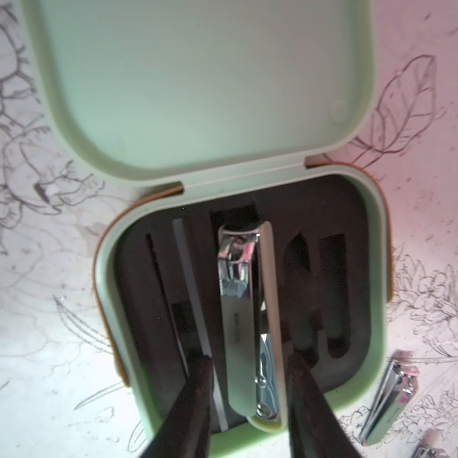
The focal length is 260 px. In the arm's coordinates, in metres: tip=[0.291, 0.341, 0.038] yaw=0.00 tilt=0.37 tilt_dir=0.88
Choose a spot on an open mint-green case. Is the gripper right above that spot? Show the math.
Open mint-green case: at (379, 254)
Where the gripper would land: (250, 364)
Error right in the image ≈ 0.059 m
Error up in the image ≈ 0.034 m
Image right, in the arm's axes = (cos(yaw), sin(yaw)) = (cos(0.00), sin(0.00)) = (1.000, 0.000)
Image up, in the arm's axes = (-sin(yaw), cos(yaw)) = (0.000, 1.000)
Move = error right × image right + error up × image up = 0.059 × (1.000, 0.000) + 0.034 × (0.000, 1.000) = (0.059, 0.034) m
Goal = tip + move = (0.291, 0.341) + (0.059, 0.034) = (0.350, 0.375) m
Length of the move = √(0.059² + 0.034²) = 0.068 m
Lined up (within 0.02 m)? 0.068 ≥ 0.02, so no
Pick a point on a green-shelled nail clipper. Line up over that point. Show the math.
Green-shelled nail clipper: at (238, 310)
Where the gripper would land: (250, 364)
Error right in the image ≈ -0.004 m
Error up in the image ≈ 0.021 m
Image right, in the arm's axes = (cos(yaw), sin(yaw)) = (cos(0.00), sin(0.00)) = (1.000, 0.000)
Image up, in the arm's axes = (-sin(yaw), cos(yaw)) = (0.000, 1.000)
Move = error right × image right + error up × image up = -0.004 × (1.000, 0.000) + 0.021 × (0.000, 1.000) = (-0.004, 0.021) m
Goal = tip + move = (0.291, 0.341) + (-0.004, 0.021) = (0.287, 0.362) m
Length of the move = √((-0.004)² + 0.021²) = 0.021 m
Lined up to begin with (within 0.02 m)? 0.021 ≥ 0.02, so no
